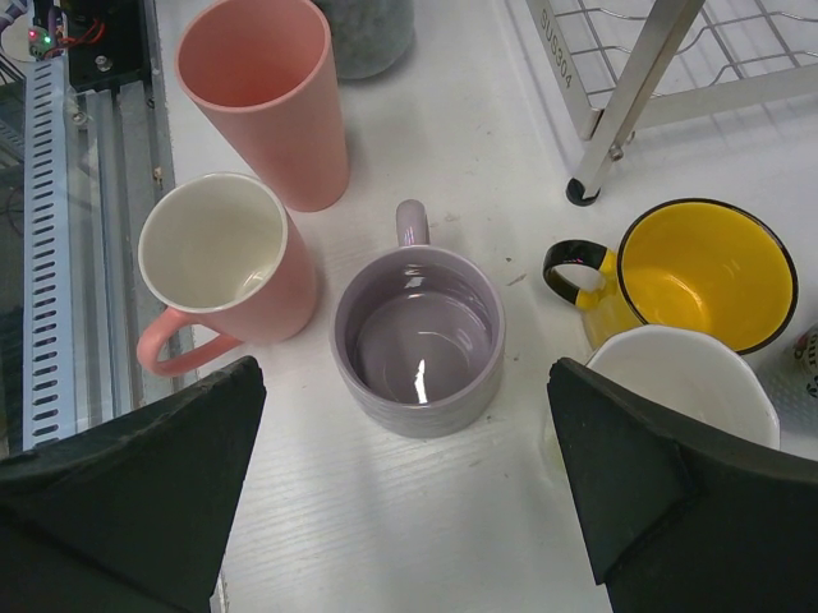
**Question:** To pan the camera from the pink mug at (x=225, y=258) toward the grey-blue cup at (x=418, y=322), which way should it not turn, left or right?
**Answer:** left

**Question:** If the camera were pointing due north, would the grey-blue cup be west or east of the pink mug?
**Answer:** east

